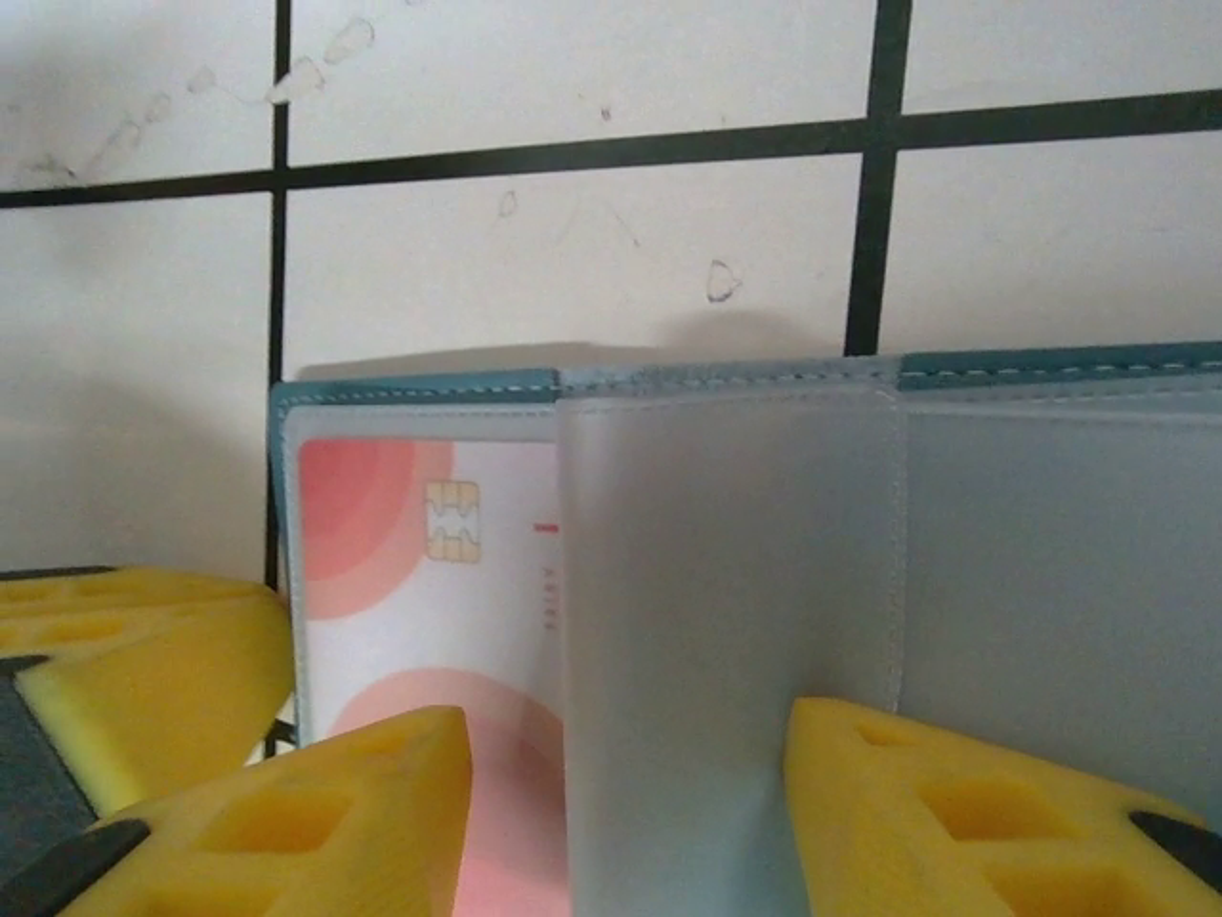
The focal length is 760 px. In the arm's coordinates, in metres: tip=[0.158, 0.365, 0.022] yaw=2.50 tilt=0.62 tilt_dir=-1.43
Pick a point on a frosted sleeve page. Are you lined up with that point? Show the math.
Frosted sleeve page: at (726, 631)
Where the gripper would land if lowered straight down: (627, 745)
Offset right in the image ≈ 0.014 m
Offset up in the image ≈ 0.015 m
Image right, in the arm's axes = (cos(yaw), sin(yaw)) = (cos(2.50), sin(2.50)) = (-0.801, 0.598)
Image up, in the arm's axes = (-sin(yaw), cos(yaw)) = (-0.598, -0.801)
Move = offset right × image right + offset up × image up = 0.014 × (-0.801, 0.598) + 0.015 × (-0.598, -0.801) = (-0.020, -0.004) m
New position = tip + move = (0.158, 0.365) + (-0.020, -0.004) = (0.138, 0.361) m
Distance to move = √((-0.020)² + (-0.004)²) = 0.02040 m
Lined up (within 0.02 m)? 0.02040 ≥ 0.02, so no
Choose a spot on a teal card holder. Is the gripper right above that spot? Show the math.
Teal card holder: at (411, 388)
Where the gripper would land if lowered straight down: (627, 745)
Offset right in the image ≈ -0.036 m
Offset up in the image ≈ 0.045 m
Image right, in the arm's axes = (cos(yaw), sin(yaw)) = (cos(2.50), sin(2.50)) = (-0.801, 0.598)
Image up, in the arm's axes = (-sin(yaw), cos(yaw)) = (-0.598, -0.801)
Move = offset right × image right + offset up × image up = -0.036 × (-0.801, 0.598) + 0.045 × (-0.598, -0.801) = (0.002, -0.058) m
New position = tip + move = (0.158, 0.365) + (0.002, -0.058) = (0.160, 0.307) m
Distance to move = √(0.002² + (-0.058)²) = 0.058 m
Lined up (within 0.02 m)? 0.058 ≥ 0.02, so no
